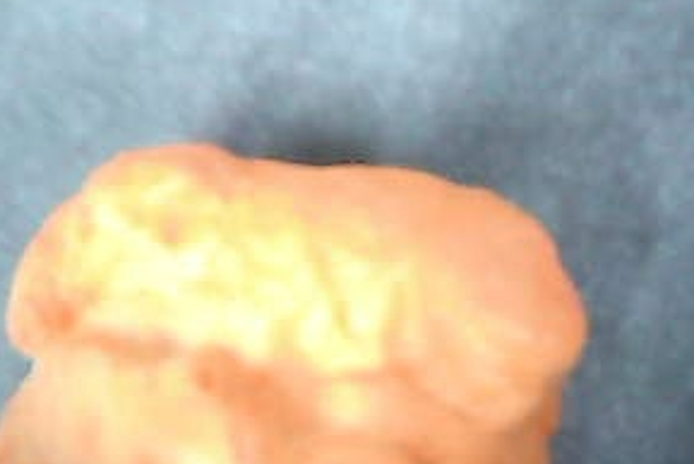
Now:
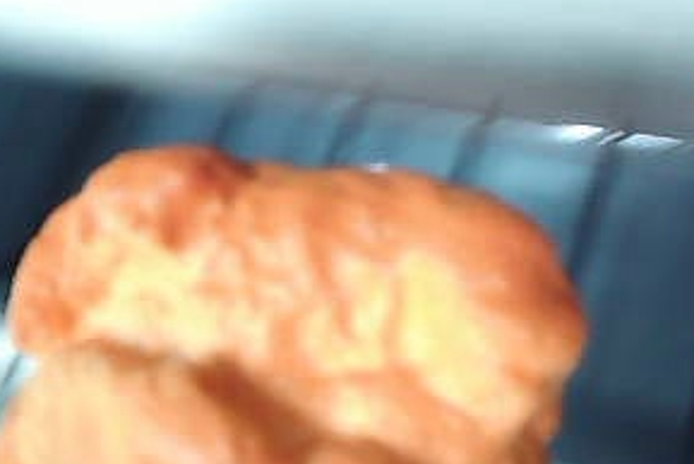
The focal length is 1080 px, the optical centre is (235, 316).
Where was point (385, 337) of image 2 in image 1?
moved
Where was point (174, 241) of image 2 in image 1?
moved
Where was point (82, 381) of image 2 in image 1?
moved
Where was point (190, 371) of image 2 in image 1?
moved
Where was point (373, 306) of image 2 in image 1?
moved
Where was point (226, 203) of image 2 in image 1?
moved
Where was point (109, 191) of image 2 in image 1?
moved
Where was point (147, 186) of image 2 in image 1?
moved
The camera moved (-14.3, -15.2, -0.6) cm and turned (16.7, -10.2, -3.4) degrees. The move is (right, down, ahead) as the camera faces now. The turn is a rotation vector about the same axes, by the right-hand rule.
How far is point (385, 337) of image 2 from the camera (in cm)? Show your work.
Same point in image 1: it moved, so can't triangulate
Depth ~ 8.8 cm
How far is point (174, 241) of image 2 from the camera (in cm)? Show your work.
Same point in image 1: it moved, so can't triangulate
Depth ~ 8.9 cm
